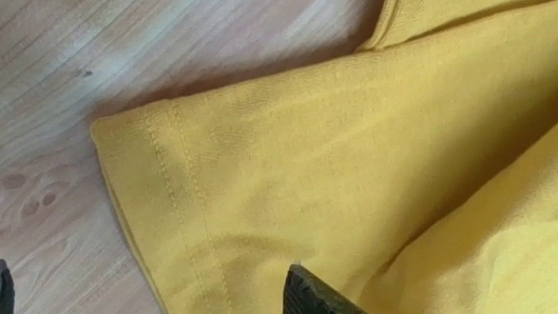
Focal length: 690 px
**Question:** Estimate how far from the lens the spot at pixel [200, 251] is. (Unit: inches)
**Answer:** Roughly 7.8 in from the viewpoint.

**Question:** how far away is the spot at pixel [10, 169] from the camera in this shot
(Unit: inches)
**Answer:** Roughly 6.1 in.

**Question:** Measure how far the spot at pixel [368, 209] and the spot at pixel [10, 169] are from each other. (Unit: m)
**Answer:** Roughly 0.109 m.

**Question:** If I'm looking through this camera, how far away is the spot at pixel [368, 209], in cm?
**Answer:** About 21.5 cm.

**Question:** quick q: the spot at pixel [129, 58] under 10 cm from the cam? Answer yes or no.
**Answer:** No.

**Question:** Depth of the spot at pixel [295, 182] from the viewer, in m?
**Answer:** Depth: 0.193 m.

